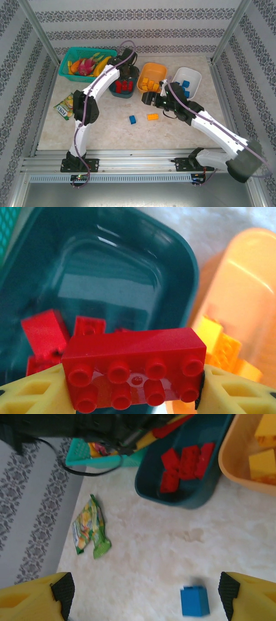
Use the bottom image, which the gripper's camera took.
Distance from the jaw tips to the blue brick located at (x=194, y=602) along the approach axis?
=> 11.4 centimeters
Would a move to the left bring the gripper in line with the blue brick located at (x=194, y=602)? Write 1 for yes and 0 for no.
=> 0
